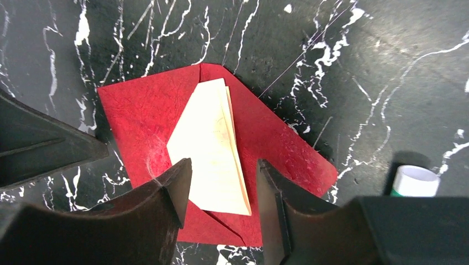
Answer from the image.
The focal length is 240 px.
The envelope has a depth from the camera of 0.198m.
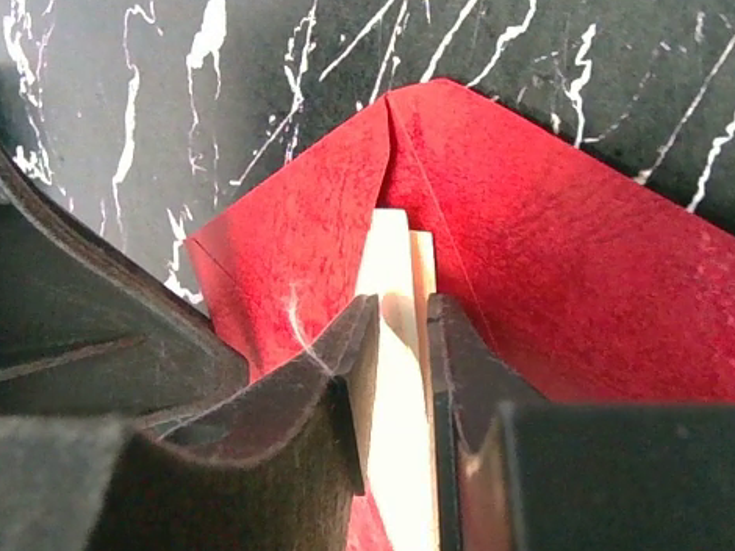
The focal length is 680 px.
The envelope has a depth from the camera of 0.119m.
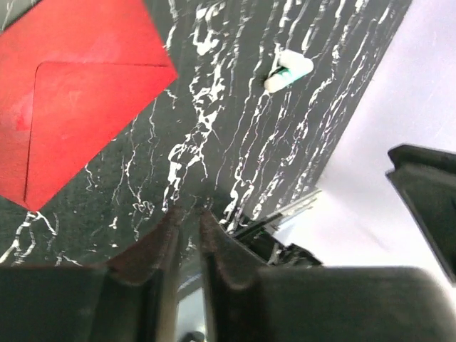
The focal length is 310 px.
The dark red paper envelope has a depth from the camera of 0.198m.
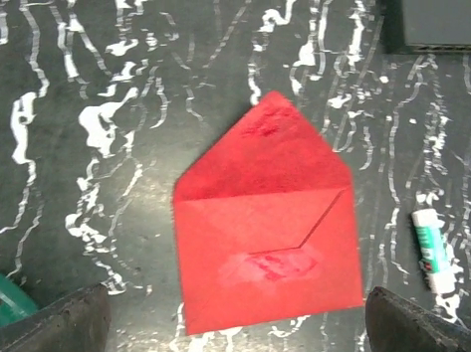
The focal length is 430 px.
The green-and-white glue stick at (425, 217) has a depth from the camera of 0.401m.
